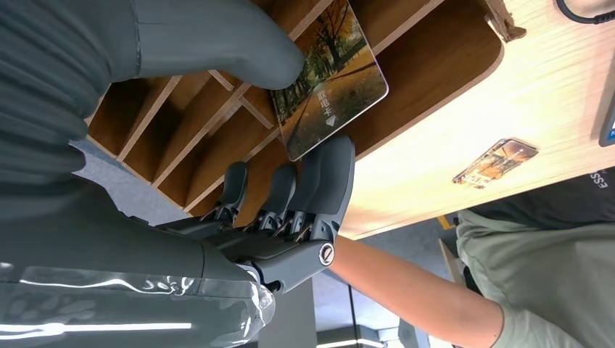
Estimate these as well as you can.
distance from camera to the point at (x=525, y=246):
40.0 cm
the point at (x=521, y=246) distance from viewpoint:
40.3 cm
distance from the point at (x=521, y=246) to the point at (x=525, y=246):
0.5 cm
